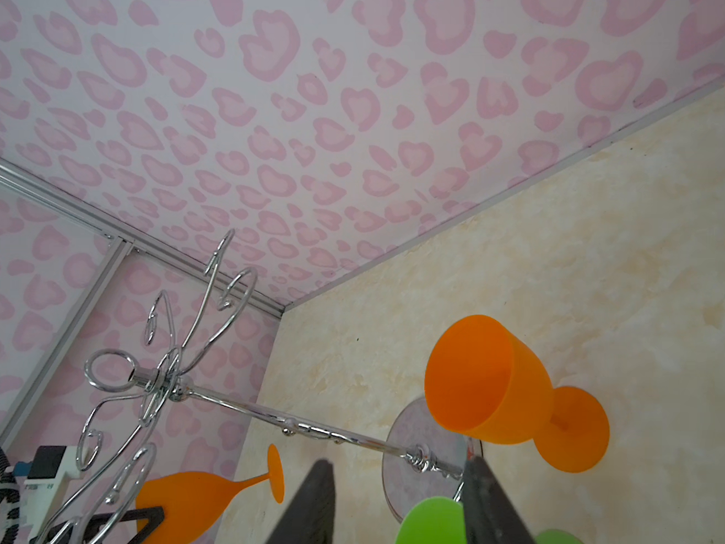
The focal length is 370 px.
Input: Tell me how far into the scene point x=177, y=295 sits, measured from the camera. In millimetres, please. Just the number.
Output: 941
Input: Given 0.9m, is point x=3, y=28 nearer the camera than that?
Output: Yep.
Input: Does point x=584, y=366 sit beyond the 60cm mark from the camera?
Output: Nope.
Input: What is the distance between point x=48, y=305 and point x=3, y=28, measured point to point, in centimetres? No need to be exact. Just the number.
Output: 45
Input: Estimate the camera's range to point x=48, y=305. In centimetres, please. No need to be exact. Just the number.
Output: 79
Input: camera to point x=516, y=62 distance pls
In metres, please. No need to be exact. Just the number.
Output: 0.44
